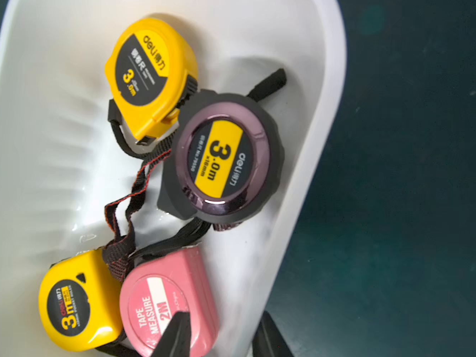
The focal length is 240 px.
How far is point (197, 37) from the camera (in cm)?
15.4
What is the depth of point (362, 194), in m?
0.133
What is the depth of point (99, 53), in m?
0.162
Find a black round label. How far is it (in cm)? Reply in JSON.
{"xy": [68, 306], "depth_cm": 15.8}
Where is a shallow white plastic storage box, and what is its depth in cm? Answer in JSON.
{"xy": [44, 179], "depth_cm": 16.7}
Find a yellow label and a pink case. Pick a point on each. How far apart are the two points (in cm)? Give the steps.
Yellow label: pixel (225, 133), depth ≈ 11.5 cm
Pink case: pixel (165, 286), depth ≈ 14.3 cm
Gap across the image ≈ 8.6 cm
Depth gap = 14.3 − 11.5 = 2.8 cm
Straight-line distance = √(gap across the image² + depth gap²) = √(8.6² + 2.8²) = 9.0 cm
